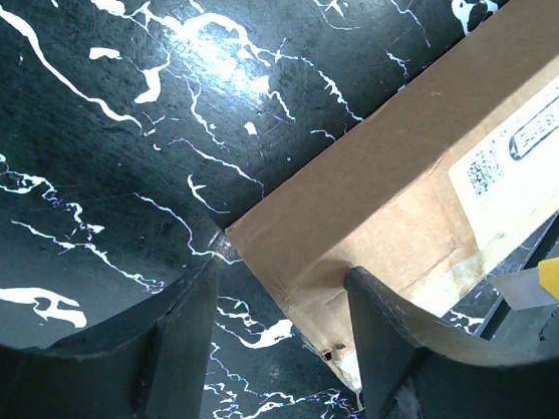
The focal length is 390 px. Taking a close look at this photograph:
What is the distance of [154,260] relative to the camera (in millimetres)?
191

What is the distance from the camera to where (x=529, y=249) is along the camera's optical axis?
311 millimetres

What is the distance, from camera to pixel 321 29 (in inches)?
7.47

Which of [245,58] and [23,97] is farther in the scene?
[245,58]

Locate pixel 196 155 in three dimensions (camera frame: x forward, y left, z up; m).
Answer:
(0.184, 0.039, 0.025)

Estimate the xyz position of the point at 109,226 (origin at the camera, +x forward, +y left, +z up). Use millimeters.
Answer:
(178, 77, -8)

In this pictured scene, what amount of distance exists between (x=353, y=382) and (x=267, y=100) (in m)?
0.134

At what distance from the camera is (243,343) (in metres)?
0.227

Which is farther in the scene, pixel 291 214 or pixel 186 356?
pixel 291 214

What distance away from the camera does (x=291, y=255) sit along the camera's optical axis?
154 mm

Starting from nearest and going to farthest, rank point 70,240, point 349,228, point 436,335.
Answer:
point 436,335
point 349,228
point 70,240

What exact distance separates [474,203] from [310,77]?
0.097 m

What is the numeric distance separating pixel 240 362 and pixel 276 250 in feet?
0.338

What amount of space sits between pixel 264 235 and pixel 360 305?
2.53 inches

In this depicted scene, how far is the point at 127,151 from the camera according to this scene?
172 millimetres

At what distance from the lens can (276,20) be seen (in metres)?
0.180

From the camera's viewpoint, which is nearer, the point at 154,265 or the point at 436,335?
the point at 436,335

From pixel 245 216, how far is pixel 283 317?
7.2 centimetres

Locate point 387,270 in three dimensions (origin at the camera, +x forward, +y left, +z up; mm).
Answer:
(153, -43, -24)

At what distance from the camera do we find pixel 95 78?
160mm

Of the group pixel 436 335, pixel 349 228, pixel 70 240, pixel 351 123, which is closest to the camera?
pixel 436 335

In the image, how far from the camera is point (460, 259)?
0.165m

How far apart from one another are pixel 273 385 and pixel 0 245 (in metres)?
0.170
